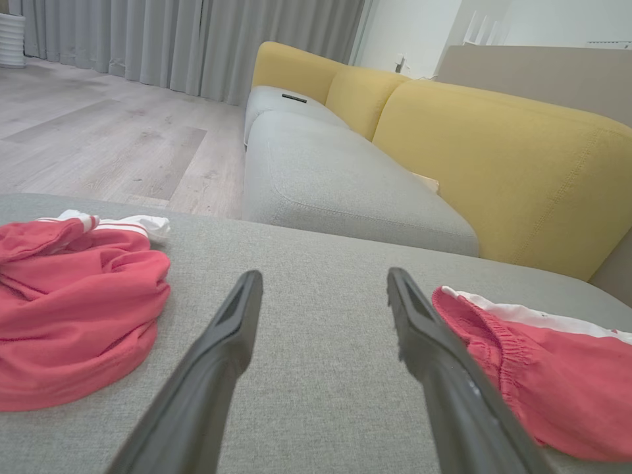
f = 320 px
**At what distance from the camera does the wood-plank floor near 66,131 appear, in centimetres? Tell me briefly.**
It's 156.2 cm away.

**Is the spot at 331,403 or the yellow-backed sofa near 513,164 the nearer one? Tell me briefly.**
The spot at 331,403 is nearer.

**How much distance separates the camera from the spot at 14,425, in centimetres? Tell me briefly.**
The camera is 15.9 cm from the spot at 14,425.

**Estimate depth: the spot at 148,26. Answer in centimetres. Tell me briefly.**
It's roughly 308.6 cm from the lens.

